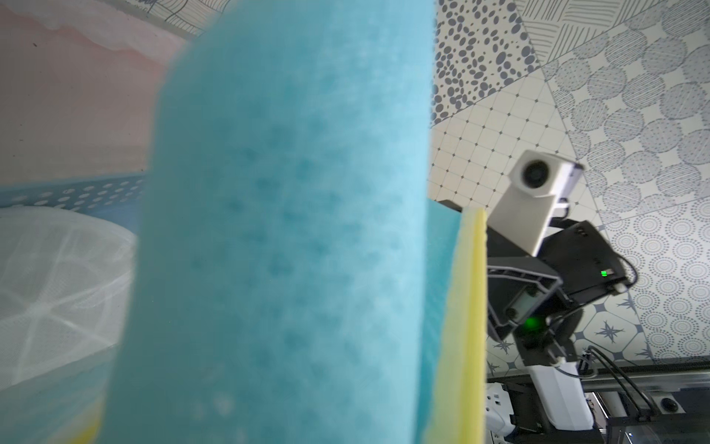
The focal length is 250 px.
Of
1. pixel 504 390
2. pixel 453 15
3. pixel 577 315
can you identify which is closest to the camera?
pixel 577 315

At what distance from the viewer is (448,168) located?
2.174ft

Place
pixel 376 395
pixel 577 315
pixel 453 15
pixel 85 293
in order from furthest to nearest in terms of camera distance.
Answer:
pixel 453 15 > pixel 577 315 > pixel 85 293 > pixel 376 395

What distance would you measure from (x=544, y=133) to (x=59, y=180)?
31.12 inches

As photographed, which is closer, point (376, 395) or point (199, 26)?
point (376, 395)

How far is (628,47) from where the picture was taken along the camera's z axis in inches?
19.06

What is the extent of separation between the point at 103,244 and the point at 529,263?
38.3 cm

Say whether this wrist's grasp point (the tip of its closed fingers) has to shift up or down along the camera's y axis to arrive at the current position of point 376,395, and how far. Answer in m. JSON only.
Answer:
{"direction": "up", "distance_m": 0.019}

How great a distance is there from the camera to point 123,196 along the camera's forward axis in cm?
30.1

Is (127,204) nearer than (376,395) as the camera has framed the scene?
No

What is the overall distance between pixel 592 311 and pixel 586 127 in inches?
15.56

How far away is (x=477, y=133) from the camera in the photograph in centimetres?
62.1

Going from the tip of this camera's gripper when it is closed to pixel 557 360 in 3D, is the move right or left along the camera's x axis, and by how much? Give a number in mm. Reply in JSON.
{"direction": "right", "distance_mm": 228}

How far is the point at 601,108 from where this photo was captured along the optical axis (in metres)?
0.51

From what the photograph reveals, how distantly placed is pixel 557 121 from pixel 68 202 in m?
0.82

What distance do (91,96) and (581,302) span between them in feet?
2.08

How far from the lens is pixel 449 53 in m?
0.62

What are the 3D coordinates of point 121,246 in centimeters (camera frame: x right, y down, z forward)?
(-23.7, 3.0, 25.9)

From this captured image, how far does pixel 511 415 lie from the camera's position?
417 millimetres

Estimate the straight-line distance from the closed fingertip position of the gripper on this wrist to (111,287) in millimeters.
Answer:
289

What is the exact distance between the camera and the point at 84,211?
0.29 m

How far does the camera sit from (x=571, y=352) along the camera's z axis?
29.8cm

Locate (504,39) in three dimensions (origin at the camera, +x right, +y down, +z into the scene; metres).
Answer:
(0.352, -0.377, 0.569)

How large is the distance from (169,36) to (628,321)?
3.633 ft

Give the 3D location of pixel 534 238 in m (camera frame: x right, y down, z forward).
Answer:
(0.155, 0.017, 0.209)

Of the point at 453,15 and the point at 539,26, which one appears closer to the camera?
the point at 539,26

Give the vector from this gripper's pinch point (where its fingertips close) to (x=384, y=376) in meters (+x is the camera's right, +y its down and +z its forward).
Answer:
(0.007, -0.021, -0.047)
